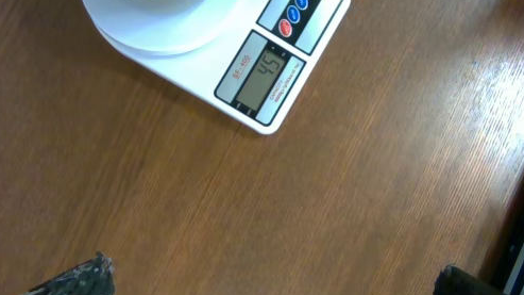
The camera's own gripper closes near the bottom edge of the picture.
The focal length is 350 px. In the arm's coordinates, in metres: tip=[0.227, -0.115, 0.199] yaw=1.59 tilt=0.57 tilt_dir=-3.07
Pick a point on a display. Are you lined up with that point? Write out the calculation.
Display: pixel (270, 65)
Spot straight below the gripper: (285, 226)
Offset right in the picture ≈ -0.014 m
Offset up in the picture ≈ 0.138 m
Picture right, in the arm's axes = (cos(yaw), sin(yaw)) = (cos(1.59), sin(1.59)) = (-0.019, 1.000)
Picture up, in the arm's axes = (-sin(yaw), cos(yaw)) = (-1.000, -0.019)
Move = offset right * picture right + offset up * picture up = -0.014 * (-0.019, 1.000) + 0.138 * (-1.000, -0.019) = (-0.138, -0.017) m
Goal = tip + move = (0.227, -0.115) + (-0.138, -0.017) = (0.089, -0.132) m
Distance to move = sqrt((-0.138)^2 + (-0.017)^2) = 0.139 m
Lined up (within 0.02 m)? 0.139 >= 0.02, so no
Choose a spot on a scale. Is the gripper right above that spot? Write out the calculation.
Scale: pixel (230, 35)
Spot straight below the gripper: (285, 226)
Offset right in the picture ≈ -0.049 m
Offset up in the picture ≈ 0.162 m
Picture right, in the arm's axes = (cos(yaw), sin(yaw)) = (cos(1.59), sin(1.59)) = (-0.019, 1.000)
Picture up, in the arm's axes = (-sin(yaw), cos(yaw)) = (-1.000, -0.019)
Move = offset right * picture right + offset up * picture up = -0.049 * (-0.019, 1.000) + 0.162 * (-1.000, -0.019) = (-0.161, -0.052) m
Goal = tip + move = (0.227, -0.115) + (-0.161, -0.052) = (0.066, -0.167) m
Distance to move = sqrt((-0.161)^2 + (-0.052)^2) = 0.169 m
Lined up (within 0.02 m)? 0.169 >= 0.02, so no
